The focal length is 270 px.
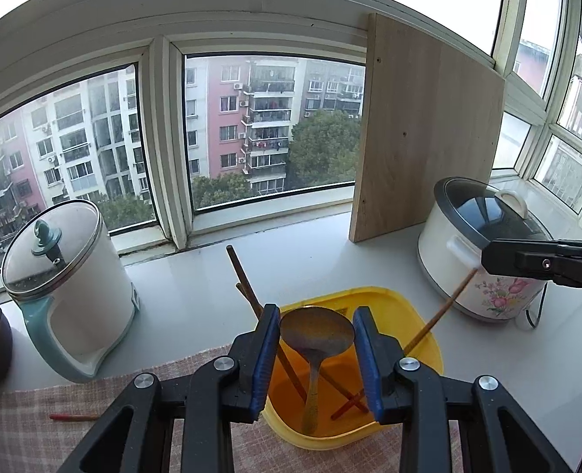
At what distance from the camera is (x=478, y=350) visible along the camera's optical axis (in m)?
0.317

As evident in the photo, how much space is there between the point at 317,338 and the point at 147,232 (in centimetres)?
43.5

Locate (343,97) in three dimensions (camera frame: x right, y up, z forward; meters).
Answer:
(0.096, 0.271, 0.468)

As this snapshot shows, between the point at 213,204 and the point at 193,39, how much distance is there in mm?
306

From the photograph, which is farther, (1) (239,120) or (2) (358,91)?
(2) (358,91)

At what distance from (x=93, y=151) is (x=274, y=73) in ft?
1.053

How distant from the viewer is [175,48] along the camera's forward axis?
263 millimetres

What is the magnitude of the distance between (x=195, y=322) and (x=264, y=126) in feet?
1.109

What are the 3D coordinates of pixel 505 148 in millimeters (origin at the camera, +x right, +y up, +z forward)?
(992, 432, 915)

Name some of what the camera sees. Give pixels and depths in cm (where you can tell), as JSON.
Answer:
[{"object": "flowered rice cooker", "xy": [448, 247], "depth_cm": 32.5}, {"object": "metal spoon", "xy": [316, 332], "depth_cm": 10.8}, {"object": "glass lid", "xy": [24, 259]}, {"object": "red chopstick", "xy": [74, 417]}, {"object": "leaning wooden board", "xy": [427, 144], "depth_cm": 46.1}, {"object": "yellow container", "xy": [419, 325], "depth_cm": 20.2}]

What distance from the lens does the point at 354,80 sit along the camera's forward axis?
1.473 feet

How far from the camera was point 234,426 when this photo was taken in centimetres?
23.7

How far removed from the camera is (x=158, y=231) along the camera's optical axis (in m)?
0.448

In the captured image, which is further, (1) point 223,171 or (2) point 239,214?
(2) point 239,214

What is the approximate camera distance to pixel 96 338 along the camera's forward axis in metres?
0.248

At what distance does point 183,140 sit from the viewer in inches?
14.64

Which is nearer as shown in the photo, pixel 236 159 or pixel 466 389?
pixel 466 389

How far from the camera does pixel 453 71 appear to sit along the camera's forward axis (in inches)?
15.67
